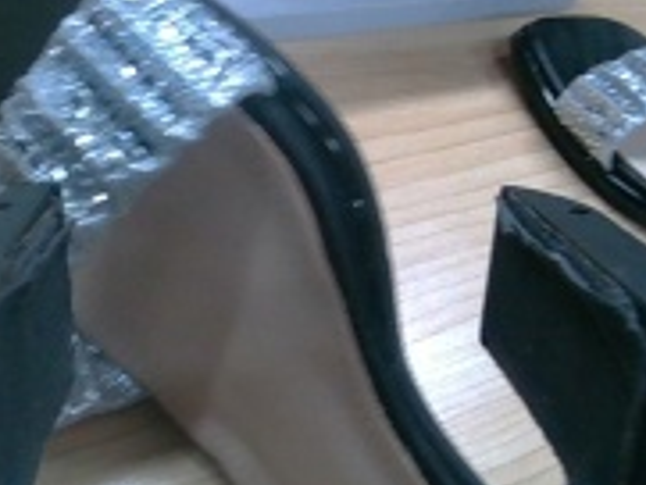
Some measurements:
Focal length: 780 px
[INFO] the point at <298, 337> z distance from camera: 14.1 centimeters
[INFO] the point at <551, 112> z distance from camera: 30.6 centimeters
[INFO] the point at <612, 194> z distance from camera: 29.5 centimeters
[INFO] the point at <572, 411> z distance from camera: 8.9 centimeters
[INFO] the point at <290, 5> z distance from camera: 29.4 centimeters
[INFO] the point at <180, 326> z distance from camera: 15.8 centimeters
